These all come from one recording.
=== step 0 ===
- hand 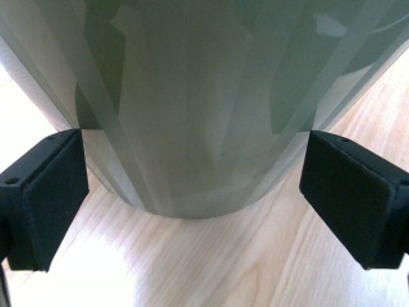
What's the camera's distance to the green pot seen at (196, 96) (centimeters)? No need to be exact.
8
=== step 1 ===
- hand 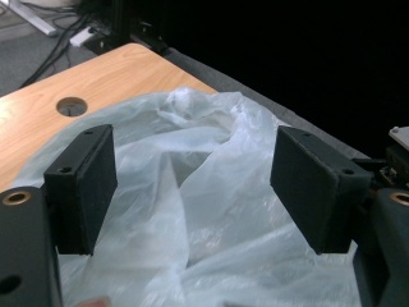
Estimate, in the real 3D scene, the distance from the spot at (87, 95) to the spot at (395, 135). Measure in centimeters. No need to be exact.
44
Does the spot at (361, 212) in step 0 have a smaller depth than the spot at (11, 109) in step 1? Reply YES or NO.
YES.
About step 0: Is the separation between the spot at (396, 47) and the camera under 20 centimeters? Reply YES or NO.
YES.
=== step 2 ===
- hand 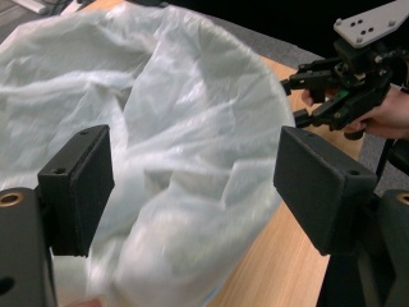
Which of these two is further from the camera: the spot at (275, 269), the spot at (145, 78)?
spot at (275, 269)
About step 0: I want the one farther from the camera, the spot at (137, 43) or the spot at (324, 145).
spot at (324, 145)
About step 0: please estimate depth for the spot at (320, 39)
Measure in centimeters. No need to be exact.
7
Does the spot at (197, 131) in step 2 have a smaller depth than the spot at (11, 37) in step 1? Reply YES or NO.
YES.
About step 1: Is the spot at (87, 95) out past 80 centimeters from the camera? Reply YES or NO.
NO.
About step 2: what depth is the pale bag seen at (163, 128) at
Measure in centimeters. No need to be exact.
22
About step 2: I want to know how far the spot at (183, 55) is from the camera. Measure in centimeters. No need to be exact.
23
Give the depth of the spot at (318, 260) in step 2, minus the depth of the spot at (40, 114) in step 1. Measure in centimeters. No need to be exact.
-7
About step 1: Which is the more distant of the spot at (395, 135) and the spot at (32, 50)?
spot at (32, 50)
